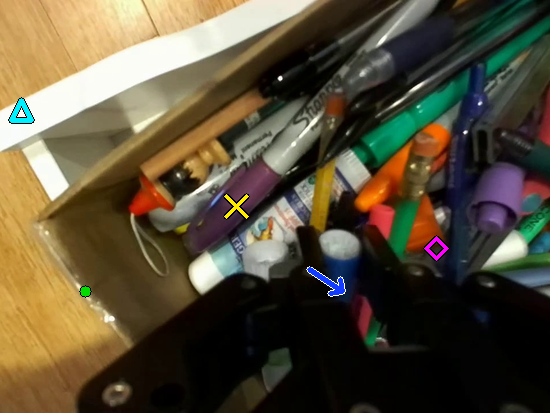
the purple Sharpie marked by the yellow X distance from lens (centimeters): 17.3
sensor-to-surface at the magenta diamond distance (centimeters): 19.8
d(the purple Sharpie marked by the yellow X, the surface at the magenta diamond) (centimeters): 9.7
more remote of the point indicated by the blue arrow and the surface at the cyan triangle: surface at the cyan triangle
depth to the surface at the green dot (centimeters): 13.5
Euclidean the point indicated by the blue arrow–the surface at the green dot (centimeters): 9.0
